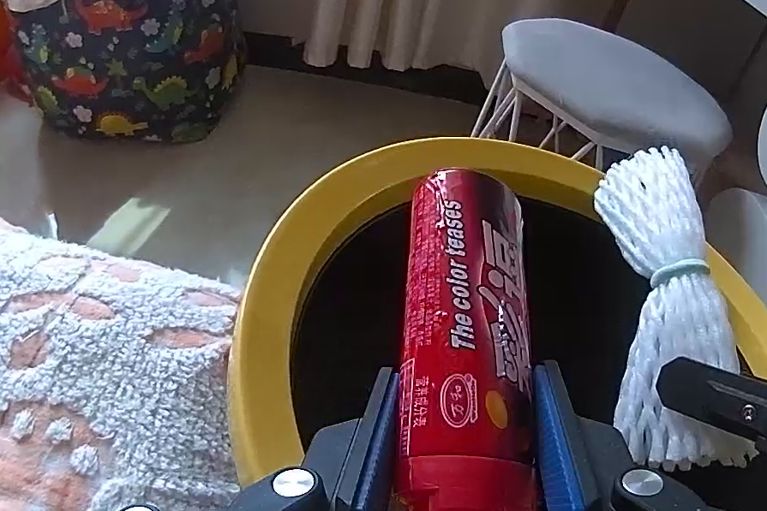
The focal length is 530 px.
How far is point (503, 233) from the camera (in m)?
0.129
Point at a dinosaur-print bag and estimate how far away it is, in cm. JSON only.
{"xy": [140, 52], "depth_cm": 78.8}
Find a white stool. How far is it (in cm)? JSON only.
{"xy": [602, 87], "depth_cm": 62.3}
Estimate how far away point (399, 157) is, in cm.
23.3
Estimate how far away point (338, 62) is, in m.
1.224
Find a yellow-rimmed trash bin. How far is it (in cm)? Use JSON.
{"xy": [326, 284], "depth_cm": 19.4}
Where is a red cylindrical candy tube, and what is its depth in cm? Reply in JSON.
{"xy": [464, 466], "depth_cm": 9.6}
